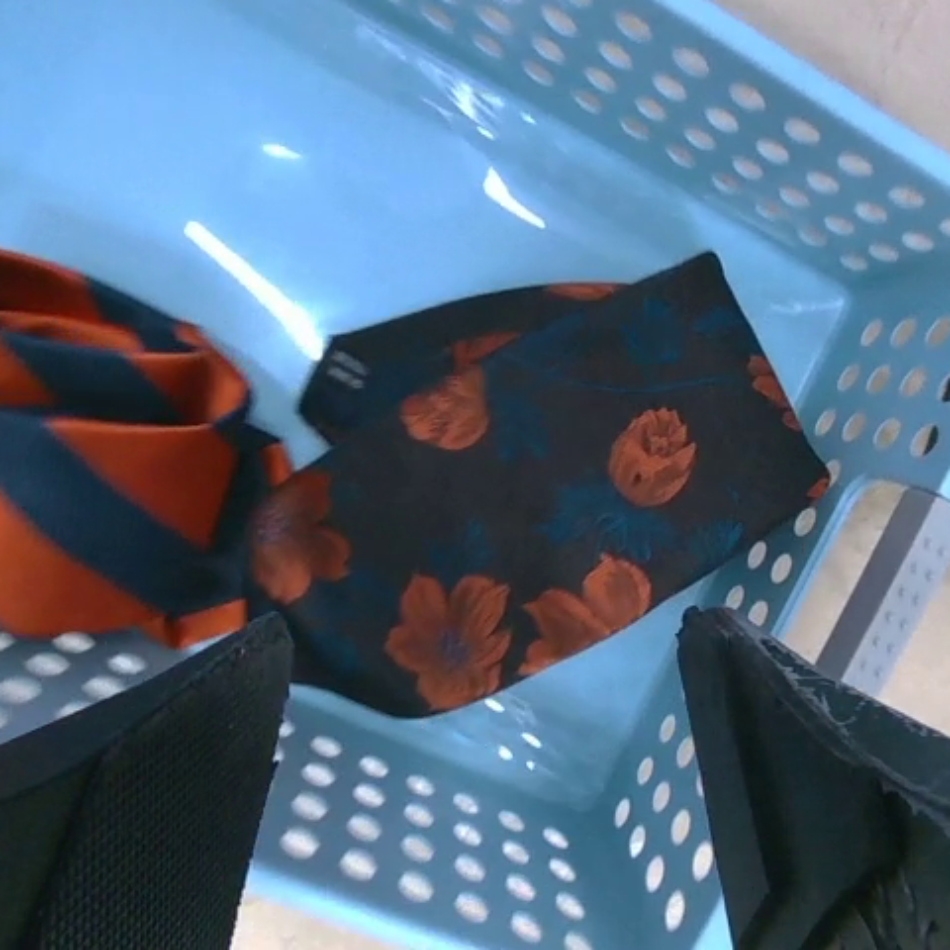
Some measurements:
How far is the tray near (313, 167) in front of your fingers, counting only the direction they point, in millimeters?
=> 148 mm
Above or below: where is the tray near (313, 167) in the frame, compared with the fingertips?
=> above
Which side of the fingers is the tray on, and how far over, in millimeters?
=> left by 58 mm
